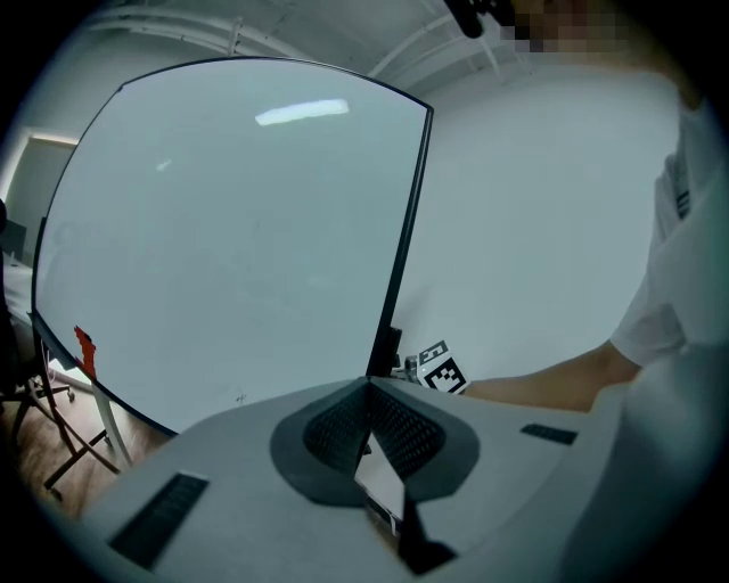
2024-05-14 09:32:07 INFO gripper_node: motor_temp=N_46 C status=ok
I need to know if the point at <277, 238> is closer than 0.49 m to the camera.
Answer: yes
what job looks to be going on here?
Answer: Possibly wiping a whiteboard
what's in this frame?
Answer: A fisheye wrist view shows gripper jaws in front of a large blank board with a dark frame, with a person in a white top on the right and a chair at the left edge.
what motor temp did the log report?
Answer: The log reported a motor temp of N_46 C.
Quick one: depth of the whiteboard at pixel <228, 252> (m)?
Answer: ~0.270 m
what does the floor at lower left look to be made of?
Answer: It looks like wood or a wood-look laminate.
